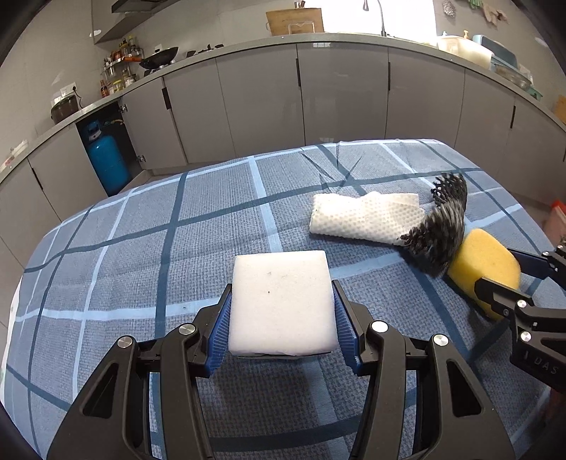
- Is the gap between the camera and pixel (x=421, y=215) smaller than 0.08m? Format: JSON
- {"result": false}
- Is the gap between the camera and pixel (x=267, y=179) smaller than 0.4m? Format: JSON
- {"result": true}
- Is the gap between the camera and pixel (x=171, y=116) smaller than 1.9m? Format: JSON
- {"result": true}
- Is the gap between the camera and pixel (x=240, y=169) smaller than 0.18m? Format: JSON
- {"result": false}
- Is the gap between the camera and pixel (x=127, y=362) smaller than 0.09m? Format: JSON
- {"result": true}
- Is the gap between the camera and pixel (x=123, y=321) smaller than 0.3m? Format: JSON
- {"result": true}
